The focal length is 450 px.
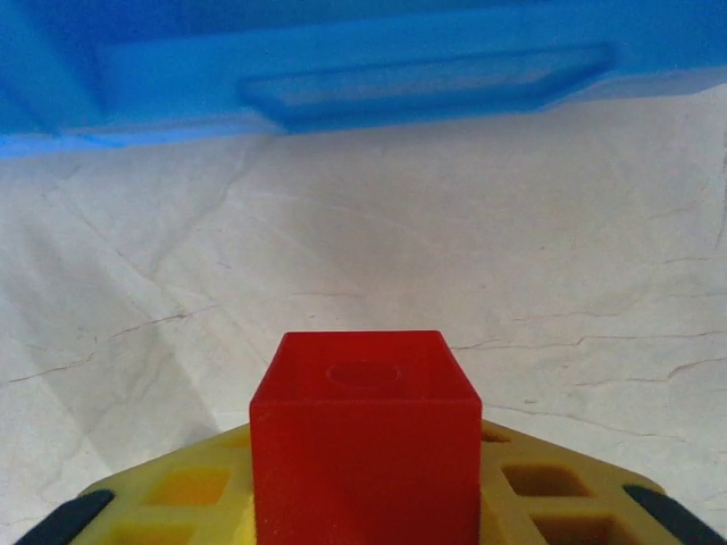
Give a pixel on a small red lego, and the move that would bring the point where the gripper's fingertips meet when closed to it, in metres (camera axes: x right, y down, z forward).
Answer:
(364,437), offset (-0.001, -0.013, -0.032)

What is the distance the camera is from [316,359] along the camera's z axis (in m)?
0.082

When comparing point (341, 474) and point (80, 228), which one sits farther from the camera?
point (80, 228)

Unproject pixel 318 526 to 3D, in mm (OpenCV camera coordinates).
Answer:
(-6, 36, 63)

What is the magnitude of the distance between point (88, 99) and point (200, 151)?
0.194ft

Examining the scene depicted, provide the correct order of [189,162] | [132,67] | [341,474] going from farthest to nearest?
[189,162], [132,67], [341,474]

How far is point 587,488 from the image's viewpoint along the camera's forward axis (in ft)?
0.204

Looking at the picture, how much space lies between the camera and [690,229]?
0.147 meters

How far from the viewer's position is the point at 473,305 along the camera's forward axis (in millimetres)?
151

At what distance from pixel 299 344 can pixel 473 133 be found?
94mm

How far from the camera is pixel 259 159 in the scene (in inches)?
5.65

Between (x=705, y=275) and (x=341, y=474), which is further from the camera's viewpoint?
(x=705, y=275)

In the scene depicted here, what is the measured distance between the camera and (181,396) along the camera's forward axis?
156mm

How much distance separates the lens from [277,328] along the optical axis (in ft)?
0.501

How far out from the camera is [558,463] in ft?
0.228

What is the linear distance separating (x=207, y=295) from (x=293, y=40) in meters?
0.092

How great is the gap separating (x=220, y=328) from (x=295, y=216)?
0.152 ft

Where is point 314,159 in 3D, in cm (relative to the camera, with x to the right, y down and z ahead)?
(-1.4, -3.7, 14.4)
